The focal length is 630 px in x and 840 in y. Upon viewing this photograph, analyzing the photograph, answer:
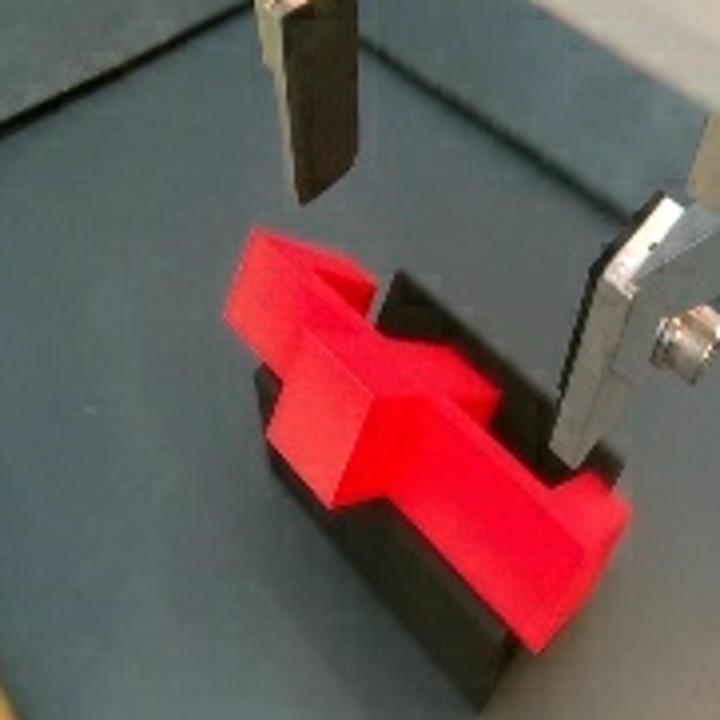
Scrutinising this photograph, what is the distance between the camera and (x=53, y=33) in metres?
0.43

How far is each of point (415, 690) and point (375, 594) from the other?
0.107ft

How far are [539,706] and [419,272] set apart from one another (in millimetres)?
185

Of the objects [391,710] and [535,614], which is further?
[391,710]

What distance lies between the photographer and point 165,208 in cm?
37.8

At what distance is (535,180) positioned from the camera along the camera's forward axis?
1.283ft

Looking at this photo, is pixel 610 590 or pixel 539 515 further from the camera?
pixel 610 590

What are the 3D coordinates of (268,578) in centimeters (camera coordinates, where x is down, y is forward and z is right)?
(6.7, 25.2, -3.7)

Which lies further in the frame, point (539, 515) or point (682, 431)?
point (682, 431)

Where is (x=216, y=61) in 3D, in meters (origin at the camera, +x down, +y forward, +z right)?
(-0.161, 0.466, -0.103)

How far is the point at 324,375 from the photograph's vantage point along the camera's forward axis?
0.19 m

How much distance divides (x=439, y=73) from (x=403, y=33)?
40mm

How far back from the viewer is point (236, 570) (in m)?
0.25

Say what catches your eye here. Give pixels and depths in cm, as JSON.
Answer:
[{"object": "black fixture", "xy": [431, 590], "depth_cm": 20.5}]

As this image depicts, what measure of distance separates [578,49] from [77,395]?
0.32 metres

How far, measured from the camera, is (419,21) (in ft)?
1.47

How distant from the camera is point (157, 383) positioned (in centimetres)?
30.7

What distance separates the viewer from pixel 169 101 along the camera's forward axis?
0.44 metres
